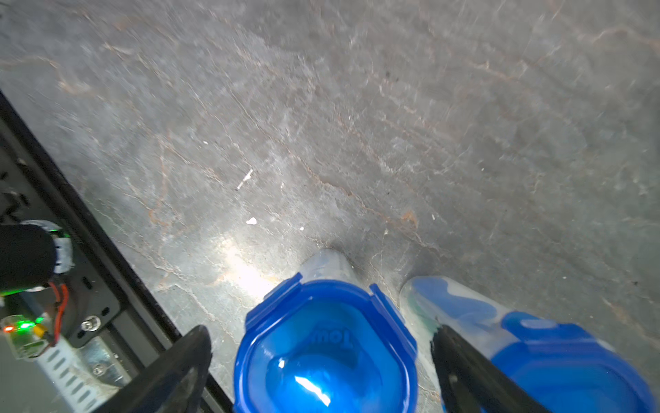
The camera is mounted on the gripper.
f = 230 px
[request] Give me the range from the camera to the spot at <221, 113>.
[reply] 10.2in.
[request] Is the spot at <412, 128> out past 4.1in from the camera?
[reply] Yes.
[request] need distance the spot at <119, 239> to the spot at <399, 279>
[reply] 12.4in.
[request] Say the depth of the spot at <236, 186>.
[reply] 10.1in.
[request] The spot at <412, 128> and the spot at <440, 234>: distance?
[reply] 4.4in.
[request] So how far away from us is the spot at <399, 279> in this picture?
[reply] 9.8in.
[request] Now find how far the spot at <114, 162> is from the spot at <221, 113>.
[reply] 5.2in.
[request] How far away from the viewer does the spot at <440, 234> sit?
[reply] 9.8in.
